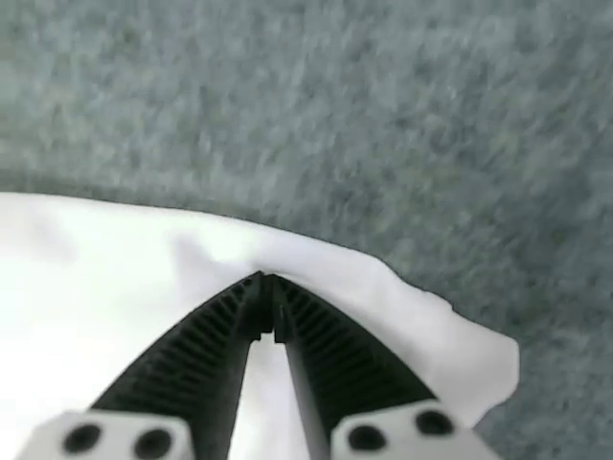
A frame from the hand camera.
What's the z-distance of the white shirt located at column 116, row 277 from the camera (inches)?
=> 5.0 in
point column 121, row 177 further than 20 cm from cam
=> no
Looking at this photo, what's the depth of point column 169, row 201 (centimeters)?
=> 12.1 cm
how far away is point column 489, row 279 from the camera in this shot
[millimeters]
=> 120 mm
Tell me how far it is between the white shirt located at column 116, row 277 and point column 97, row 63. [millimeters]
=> 58 mm
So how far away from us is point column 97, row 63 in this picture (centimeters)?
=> 11.0 cm
